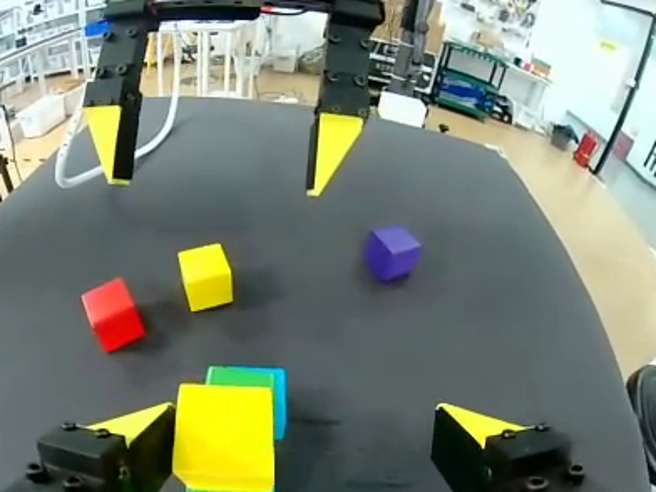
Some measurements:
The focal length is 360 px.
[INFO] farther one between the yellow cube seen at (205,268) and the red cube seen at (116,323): yellow cube
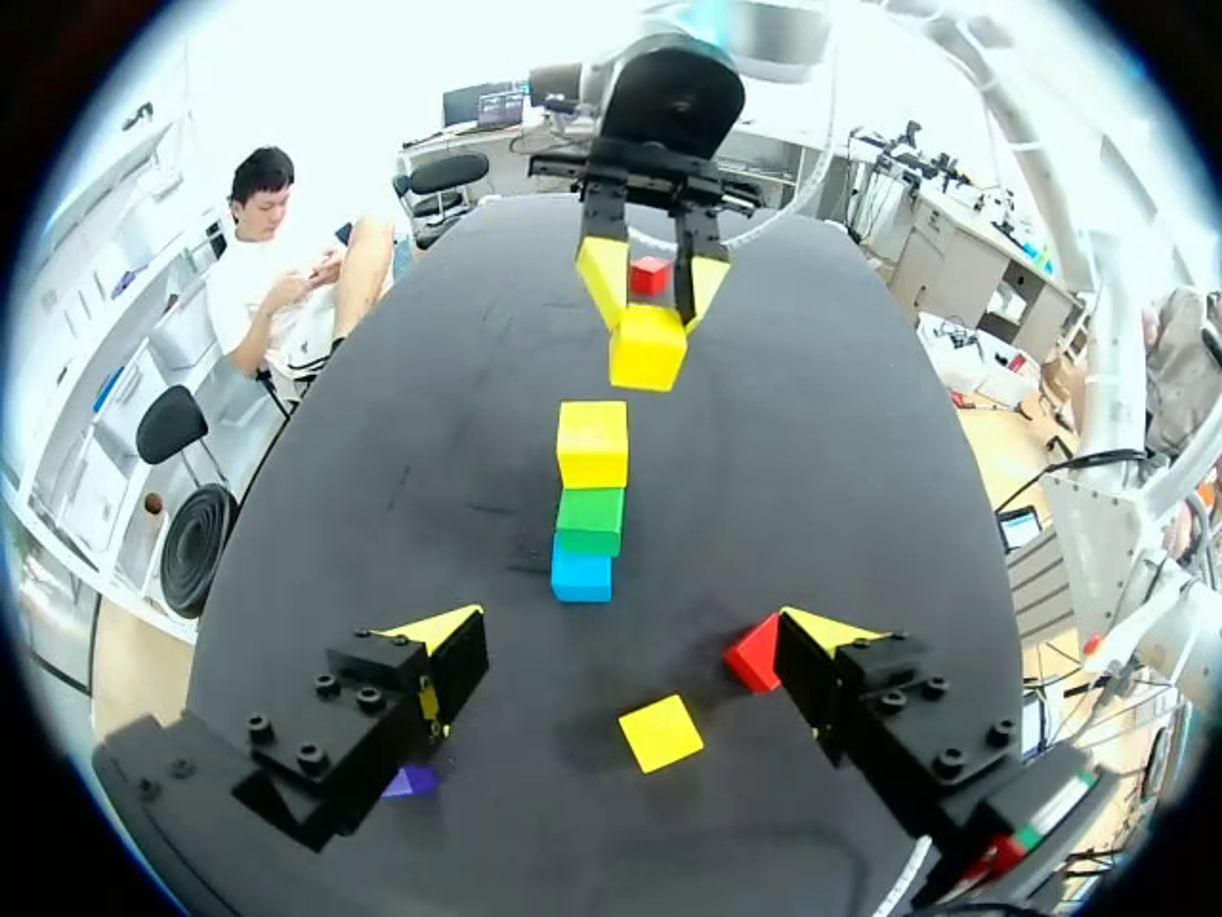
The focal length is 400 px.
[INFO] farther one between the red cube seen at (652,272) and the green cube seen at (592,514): red cube
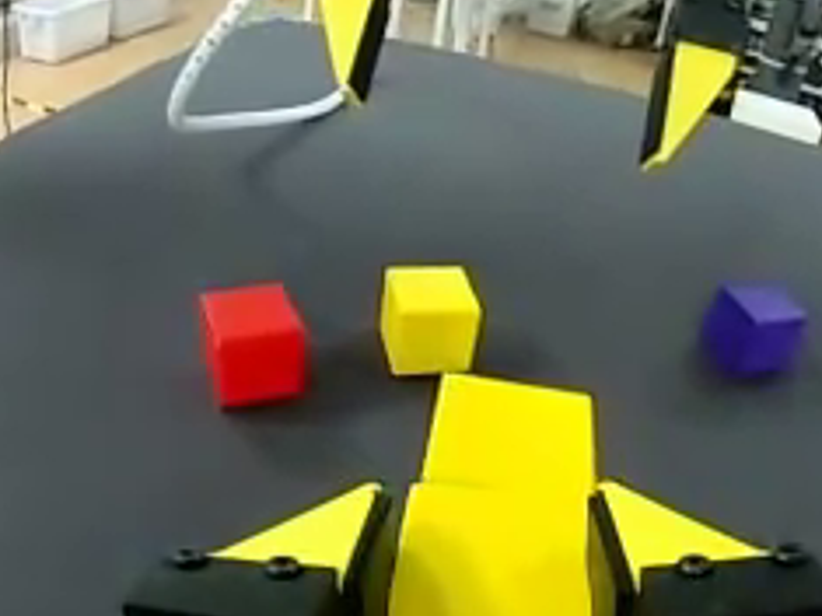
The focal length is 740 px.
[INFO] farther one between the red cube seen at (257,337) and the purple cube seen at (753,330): purple cube
